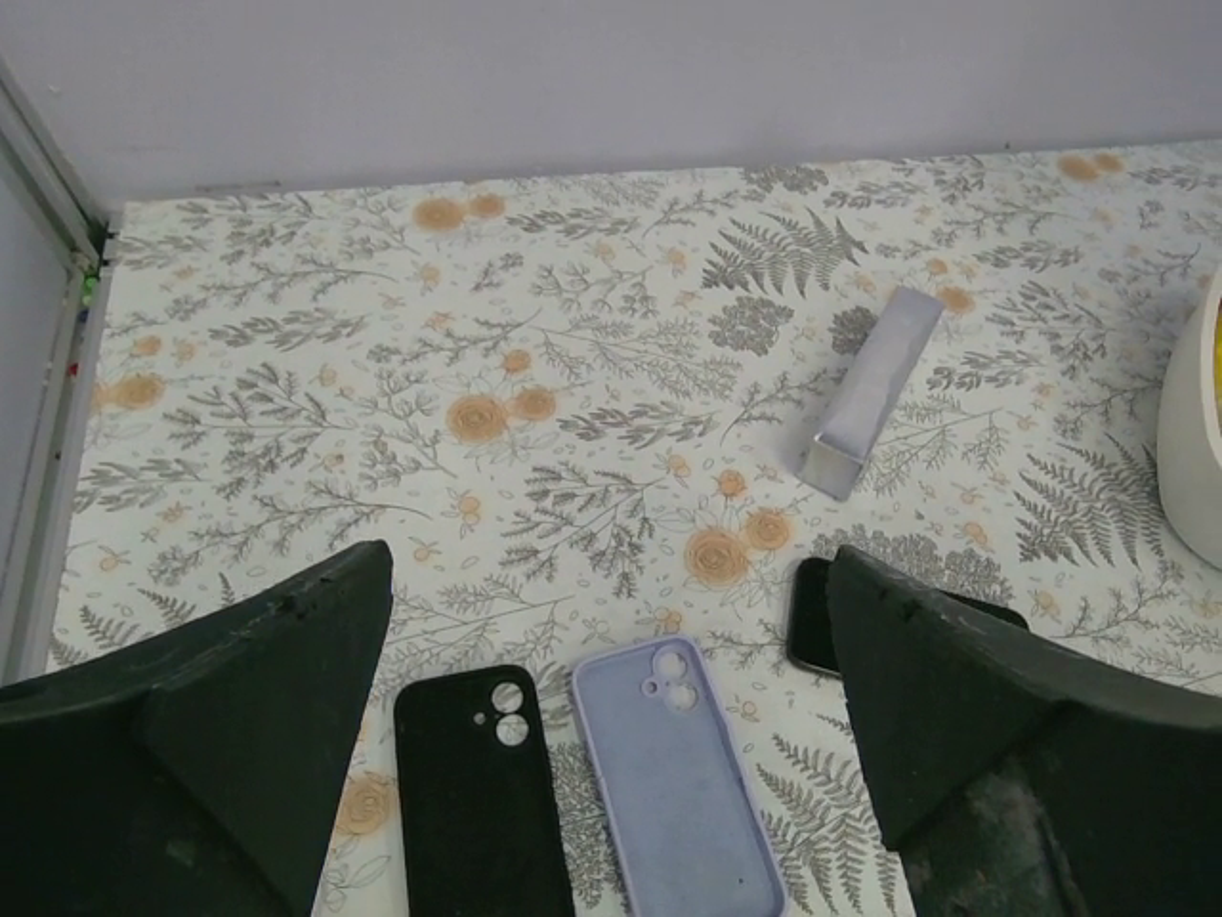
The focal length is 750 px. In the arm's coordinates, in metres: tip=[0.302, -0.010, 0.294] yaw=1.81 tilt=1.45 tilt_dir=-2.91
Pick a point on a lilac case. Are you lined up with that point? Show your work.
Lilac case: pixel (694, 851)
Going straight down, the gripper lands at: (562, 799)
Gap right in the image ≈ 0.068 m
Gap up in the image ≈ -0.023 m
Image right, in the arm's axes = (cos(yaw), sin(yaw)) = (cos(1.81), sin(1.81)) = (-0.237, 0.972)
Image up, in the arm's axes = (-sin(yaw), cos(yaw)) = (-0.972, -0.237)
Move = gap right * image right + gap up * image up = 0.068 * (-0.237, 0.972) + (-0.023) * (-0.972, -0.237) = (0.006, 0.072) m
New position = tip + move = (0.302, -0.010) + (0.006, 0.072) = (0.308, 0.062) m
Length of the move = sqrt(0.006^2 + 0.072^2) = 0.072 m
Lined up (within 0.02 m)? 0.072 >= 0.02, so no
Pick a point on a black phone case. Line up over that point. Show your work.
Black phone case: pixel (482, 822)
Going straight down, the gripper lands at: (562, 799)
Gap right in the image ≈ -0.039 m
Gap up in the image ≈ -0.013 m
Image right, in the arm's axes = (cos(yaw), sin(yaw)) = (cos(1.81), sin(1.81)) = (-0.237, 0.972)
Image up, in the arm's axes = (-sin(yaw), cos(yaw)) = (-0.972, -0.237)
Move = gap right * image right + gap up * image up = -0.039 * (-0.237, 0.972) + (-0.013) * (-0.972, -0.237) = (0.022, -0.035) m
New position = tip + move = (0.302, -0.010) + (0.022, -0.035) = (0.324, -0.045) m
Length of the move = sqrt(0.022^2 + (-0.035)^2) = 0.041 m
Already lined up (within 0.02 m)? 0.041 >= 0.02, so no
